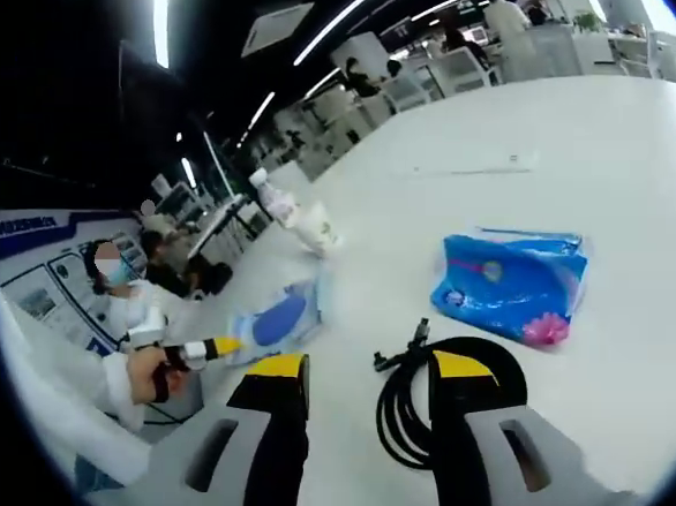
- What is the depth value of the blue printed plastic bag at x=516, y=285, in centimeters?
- ~15.9 centimeters
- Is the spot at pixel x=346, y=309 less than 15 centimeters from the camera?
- no
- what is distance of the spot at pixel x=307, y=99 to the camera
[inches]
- ~174.4 inches
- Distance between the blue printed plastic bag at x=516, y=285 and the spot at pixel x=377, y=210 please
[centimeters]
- ~29.2 centimeters
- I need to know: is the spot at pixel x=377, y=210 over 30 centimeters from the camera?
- yes
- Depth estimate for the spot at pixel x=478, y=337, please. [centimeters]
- ~16.4 centimeters
